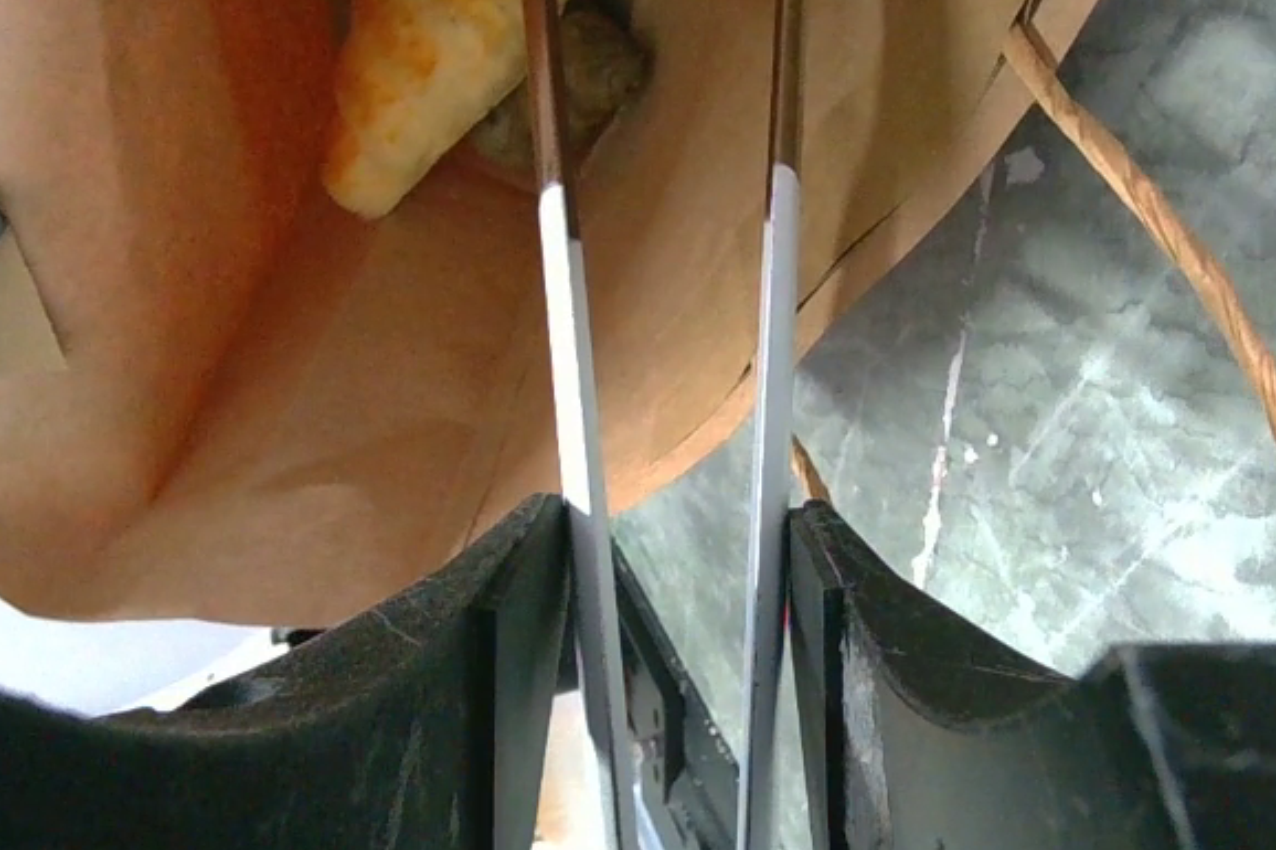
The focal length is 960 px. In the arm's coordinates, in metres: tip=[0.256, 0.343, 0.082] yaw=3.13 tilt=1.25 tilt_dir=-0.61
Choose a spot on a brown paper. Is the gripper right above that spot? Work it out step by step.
Brown paper: pixel (281, 438)
Going straight down, the gripper lands at: (1059, 457)
Error right in the image ≈ -0.148 m
Error up in the image ≈ -0.028 m
Image right, in the arm's axes = (cos(yaw), sin(yaw)) = (cos(3.13), sin(3.13)) = (-1.000, 0.012)
Image up, in the arm's axes = (-sin(yaw), cos(yaw)) = (-0.012, -1.000)
Move = error right · image right + error up · image up = -0.148 · (-1.000, 0.012) + (-0.028) · (-0.012, -1.000) = (0.148, 0.026) m
New position = tip + move = (0.256, 0.343) + (0.148, 0.026) = (0.404, 0.369) m
Length of the move = √(0.148² + 0.026²) = 0.150 m
Lined up (within 0.02 m)? 0.150 ≥ 0.02, so no
